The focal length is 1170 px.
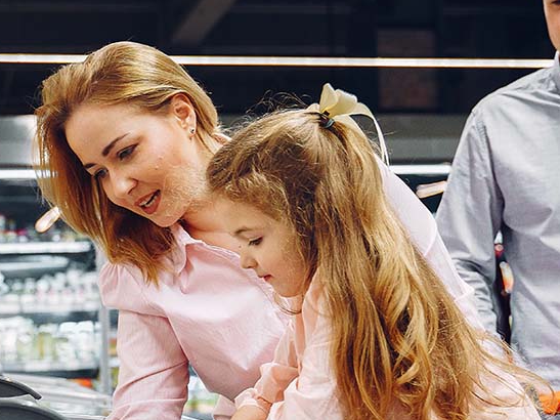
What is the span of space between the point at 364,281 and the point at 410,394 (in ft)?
0.51

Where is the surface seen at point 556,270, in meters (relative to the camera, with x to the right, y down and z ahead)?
(0.52, 0.11, 2.20)

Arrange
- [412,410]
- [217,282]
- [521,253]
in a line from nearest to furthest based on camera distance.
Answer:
1. [412,410]
2. [217,282]
3. [521,253]

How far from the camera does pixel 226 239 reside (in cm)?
191

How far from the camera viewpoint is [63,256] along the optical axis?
294 inches

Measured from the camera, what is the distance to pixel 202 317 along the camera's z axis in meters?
1.85

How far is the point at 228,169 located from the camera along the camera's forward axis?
1.64 metres

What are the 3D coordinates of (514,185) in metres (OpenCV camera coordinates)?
(0.45, -0.05, 2.24)

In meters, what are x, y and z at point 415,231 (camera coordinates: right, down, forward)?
(0.19, 0.03, 1.67)

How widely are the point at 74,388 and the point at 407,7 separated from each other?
5.77 metres

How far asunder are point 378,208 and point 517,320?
0.77 m

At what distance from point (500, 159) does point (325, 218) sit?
2.51 feet

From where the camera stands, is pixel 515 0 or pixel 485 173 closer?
pixel 485 173

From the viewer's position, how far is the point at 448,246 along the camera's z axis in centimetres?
227

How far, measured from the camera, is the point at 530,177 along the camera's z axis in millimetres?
2216

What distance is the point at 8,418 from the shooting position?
1.54 meters

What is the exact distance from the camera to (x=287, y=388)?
1543 mm

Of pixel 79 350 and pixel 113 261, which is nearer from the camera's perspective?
pixel 113 261

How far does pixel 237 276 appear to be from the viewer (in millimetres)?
1899

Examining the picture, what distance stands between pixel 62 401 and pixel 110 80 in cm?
126

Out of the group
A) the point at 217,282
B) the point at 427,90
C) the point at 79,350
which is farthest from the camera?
the point at 427,90

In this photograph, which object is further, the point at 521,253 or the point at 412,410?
the point at 521,253

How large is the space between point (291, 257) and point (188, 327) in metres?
0.32
